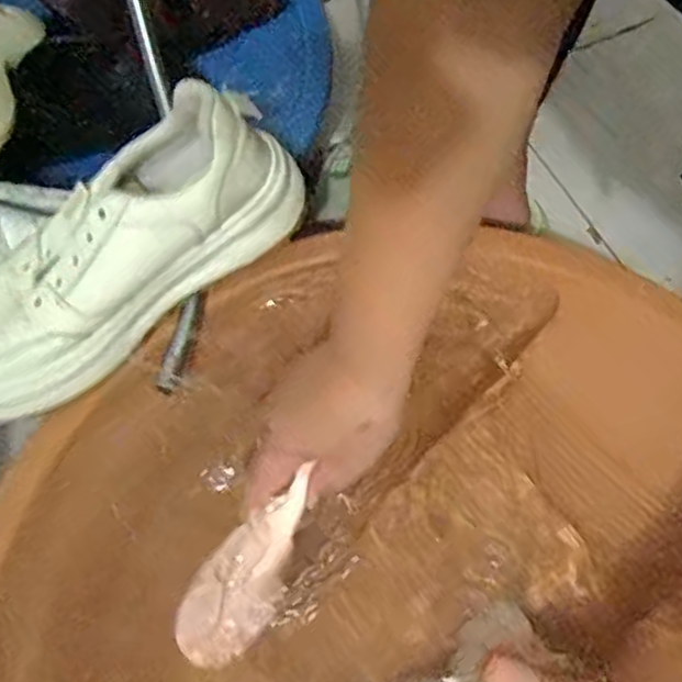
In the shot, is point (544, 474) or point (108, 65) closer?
point (544, 474)

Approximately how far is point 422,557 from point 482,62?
0.962ft

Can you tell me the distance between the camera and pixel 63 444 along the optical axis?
1.566 feet

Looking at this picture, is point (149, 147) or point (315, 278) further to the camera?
point (315, 278)

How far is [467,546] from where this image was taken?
47.0cm

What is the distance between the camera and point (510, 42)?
0.32 m

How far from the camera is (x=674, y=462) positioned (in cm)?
45.1

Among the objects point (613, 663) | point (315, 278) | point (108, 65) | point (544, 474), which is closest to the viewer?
point (613, 663)

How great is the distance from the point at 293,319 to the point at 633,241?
0.32 meters

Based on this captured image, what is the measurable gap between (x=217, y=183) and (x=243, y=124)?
37mm

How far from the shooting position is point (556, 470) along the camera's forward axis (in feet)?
1.54

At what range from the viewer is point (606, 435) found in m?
0.47

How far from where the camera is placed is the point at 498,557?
1.515 ft

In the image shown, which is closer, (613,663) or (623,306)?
(613,663)

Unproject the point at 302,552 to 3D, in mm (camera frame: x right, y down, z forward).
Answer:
(-22, 123, 464)

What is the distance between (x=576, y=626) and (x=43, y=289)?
0.35 meters

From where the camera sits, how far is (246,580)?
1.504 ft

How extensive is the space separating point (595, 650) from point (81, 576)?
293 mm

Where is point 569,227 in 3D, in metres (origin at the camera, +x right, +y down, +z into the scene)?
(0.203, -0.101, 0.673)

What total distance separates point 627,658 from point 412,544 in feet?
0.43

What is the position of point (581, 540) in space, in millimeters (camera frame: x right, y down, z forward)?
(139, 115, 454)

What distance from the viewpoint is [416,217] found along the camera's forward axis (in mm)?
352

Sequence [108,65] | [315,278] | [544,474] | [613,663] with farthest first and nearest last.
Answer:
[108,65], [315,278], [544,474], [613,663]
